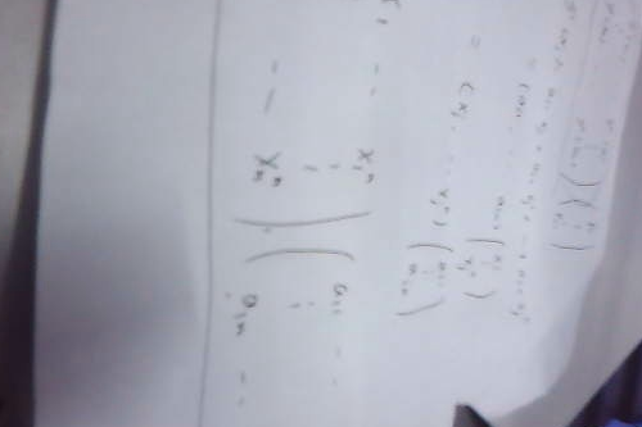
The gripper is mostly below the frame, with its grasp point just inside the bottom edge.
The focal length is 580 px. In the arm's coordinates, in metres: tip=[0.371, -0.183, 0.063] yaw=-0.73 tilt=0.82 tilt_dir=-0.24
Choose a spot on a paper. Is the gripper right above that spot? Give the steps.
Paper: at (340, 94)
Where the gripper would land: (127, 344)
Offset right in the image ≈ 0.060 m
Offset up in the image ≈ 0.052 m
Image right, in the arm's axes = (cos(yaw), sin(yaw)) = (cos(-0.73), sin(-0.73)) = (0.745, -0.667)
Image up, in the arm's axes = (-sin(yaw), cos(yaw)) = (0.667, 0.745)
Move = offset right * image right + offset up * image up = 0.060 * (0.745, -0.667) + 0.052 * (0.667, 0.745) = (0.079, -0.001) m
New position = tip + move = (0.371, -0.183) + (0.079, -0.001) = (0.450, -0.184) m
Length of the move = sqrt(0.079^2 + (-0.001)^2) = 0.079 m
Lined up (within 0.02 m)? 0.079 >= 0.02, so no
